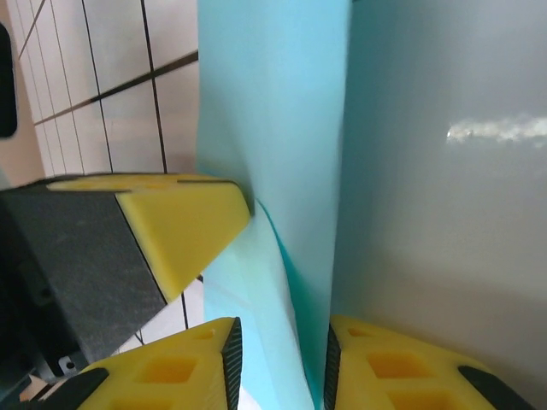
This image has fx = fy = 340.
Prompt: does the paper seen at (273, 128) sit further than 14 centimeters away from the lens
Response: nope

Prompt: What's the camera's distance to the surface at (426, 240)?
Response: approximately 7.5 centimeters

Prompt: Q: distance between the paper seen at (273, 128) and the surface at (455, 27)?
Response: approximately 5.4 centimeters

